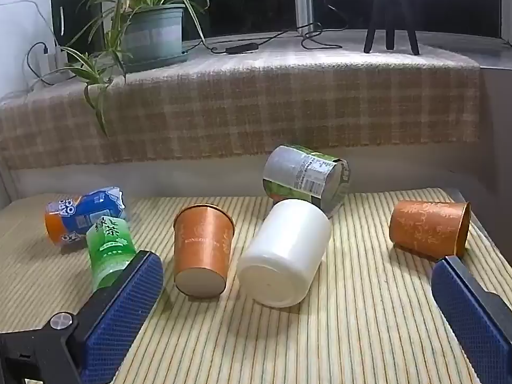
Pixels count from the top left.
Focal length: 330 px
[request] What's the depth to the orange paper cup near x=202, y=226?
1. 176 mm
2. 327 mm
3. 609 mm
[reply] 2.
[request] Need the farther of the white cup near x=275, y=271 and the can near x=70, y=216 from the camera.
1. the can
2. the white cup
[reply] 1.
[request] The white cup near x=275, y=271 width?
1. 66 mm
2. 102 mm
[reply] 1.
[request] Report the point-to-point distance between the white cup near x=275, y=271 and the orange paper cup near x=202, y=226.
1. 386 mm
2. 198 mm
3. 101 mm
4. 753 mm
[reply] 3.
